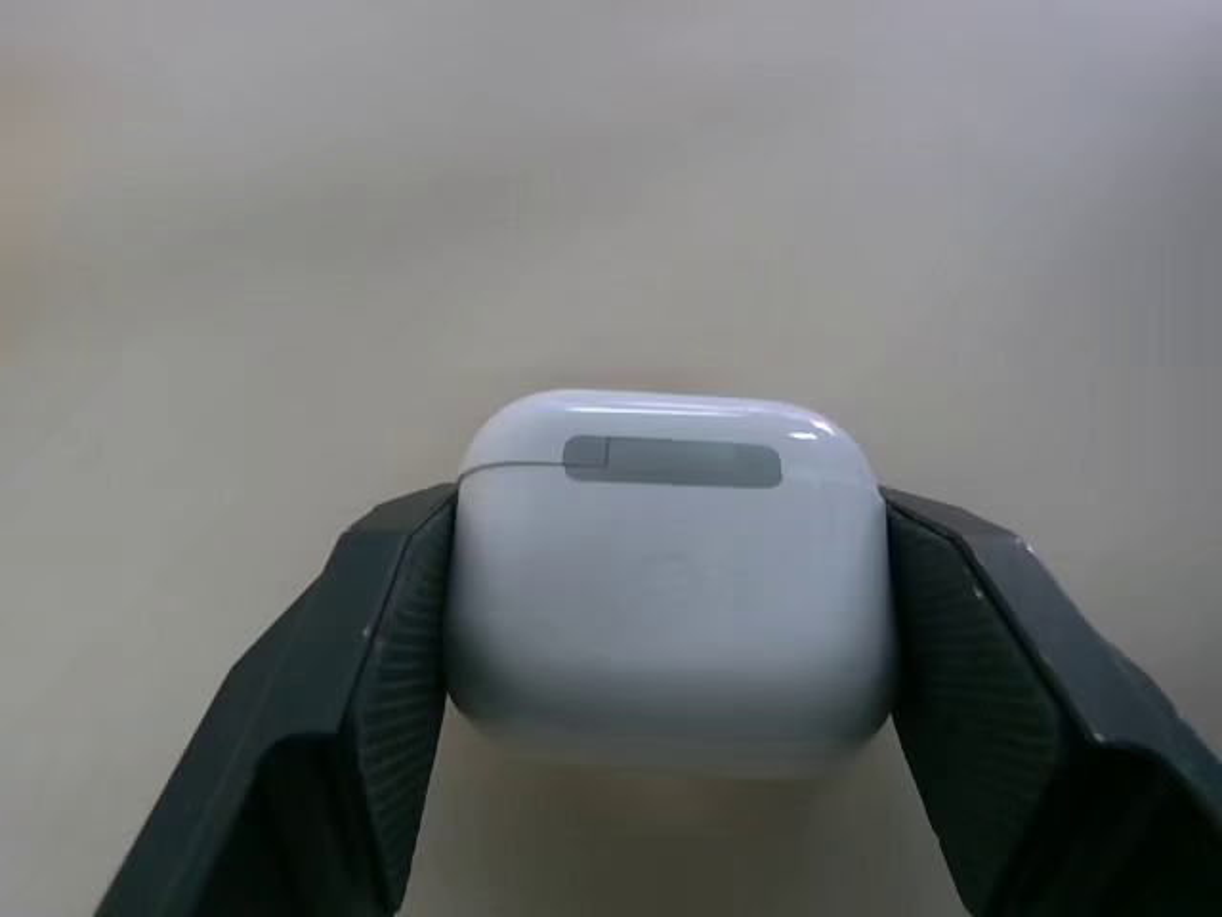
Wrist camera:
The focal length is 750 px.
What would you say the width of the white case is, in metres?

0.049

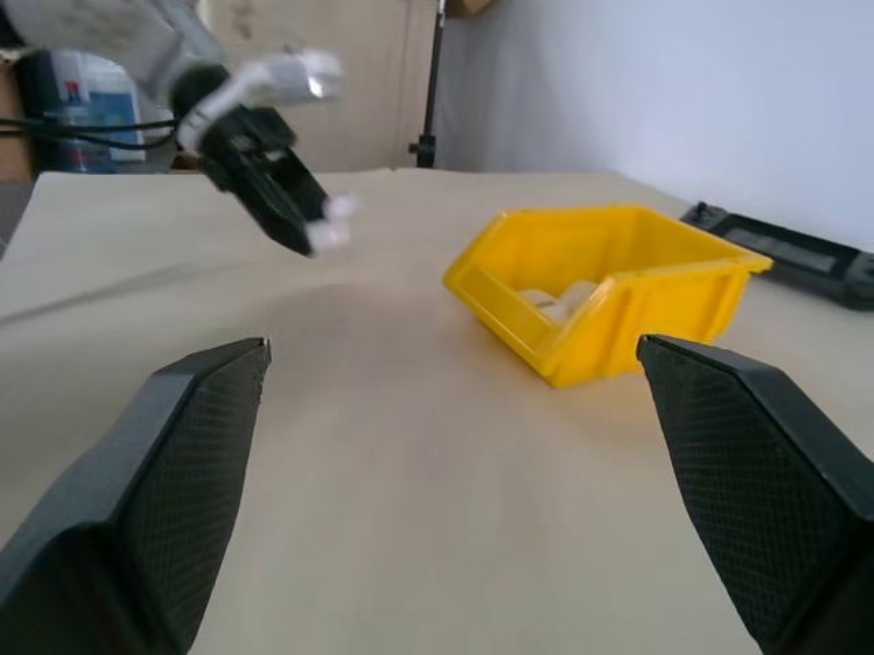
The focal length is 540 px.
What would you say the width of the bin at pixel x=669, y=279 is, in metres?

0.190

